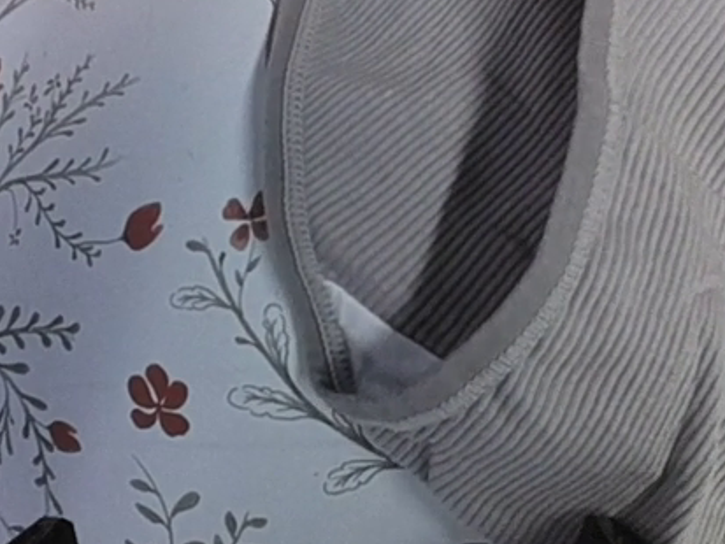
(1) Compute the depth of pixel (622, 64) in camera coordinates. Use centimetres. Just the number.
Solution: 8.6
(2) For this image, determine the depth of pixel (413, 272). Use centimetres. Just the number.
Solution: 11.2
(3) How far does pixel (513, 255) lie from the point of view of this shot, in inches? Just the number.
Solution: 4.2
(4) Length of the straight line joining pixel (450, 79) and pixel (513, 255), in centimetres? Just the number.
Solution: 3.7
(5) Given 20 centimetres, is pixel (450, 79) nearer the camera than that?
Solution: yes
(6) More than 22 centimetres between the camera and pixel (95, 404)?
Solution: no
